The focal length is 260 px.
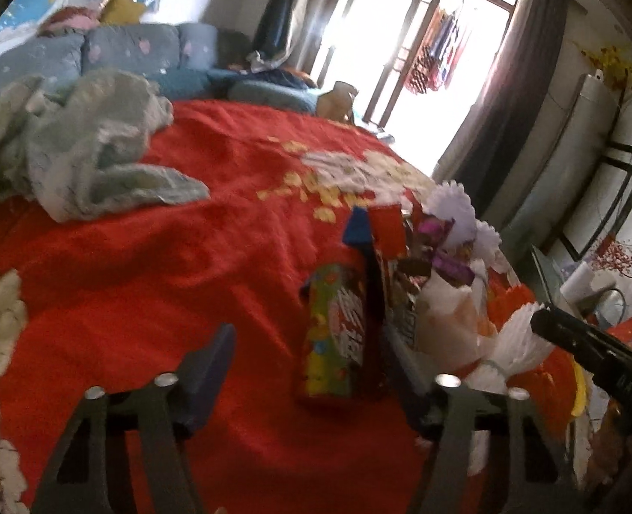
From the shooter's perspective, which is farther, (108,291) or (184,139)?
(184,139)

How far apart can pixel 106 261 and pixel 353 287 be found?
15.8 cm

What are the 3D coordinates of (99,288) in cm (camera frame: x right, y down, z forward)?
(-13.6, 1.9, 12.3)

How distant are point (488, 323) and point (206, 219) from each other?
0.218 metres

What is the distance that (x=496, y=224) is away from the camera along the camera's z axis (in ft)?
5.988

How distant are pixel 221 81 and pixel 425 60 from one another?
6.935 feet

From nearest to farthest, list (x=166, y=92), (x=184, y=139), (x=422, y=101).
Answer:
(x=184, y=139) → (x=166, y=92) → (x=422, y=101)

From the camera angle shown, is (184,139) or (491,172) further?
(491,172)

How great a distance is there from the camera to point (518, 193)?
5.232 feet

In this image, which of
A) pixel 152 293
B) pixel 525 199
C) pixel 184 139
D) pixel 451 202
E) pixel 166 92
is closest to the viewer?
pixel 152 293

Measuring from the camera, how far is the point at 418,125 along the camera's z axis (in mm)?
2478

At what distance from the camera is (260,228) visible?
186 mm

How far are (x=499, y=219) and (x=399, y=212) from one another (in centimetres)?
223.1

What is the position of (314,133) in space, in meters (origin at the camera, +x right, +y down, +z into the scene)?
(-0.001, -0.239, 0.472)

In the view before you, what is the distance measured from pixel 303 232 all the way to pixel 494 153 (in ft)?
6.768

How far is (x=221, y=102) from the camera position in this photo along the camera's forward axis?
48.6cm

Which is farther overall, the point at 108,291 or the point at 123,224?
the point at 123,224

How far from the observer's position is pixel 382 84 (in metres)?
2.020

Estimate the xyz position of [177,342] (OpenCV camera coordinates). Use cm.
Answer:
(-7.3, 4.5, 12.0)

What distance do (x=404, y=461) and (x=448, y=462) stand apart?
9.0cm

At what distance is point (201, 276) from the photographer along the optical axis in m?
0.151

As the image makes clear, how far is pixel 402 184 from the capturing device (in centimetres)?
39.9

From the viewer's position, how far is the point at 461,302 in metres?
0.126
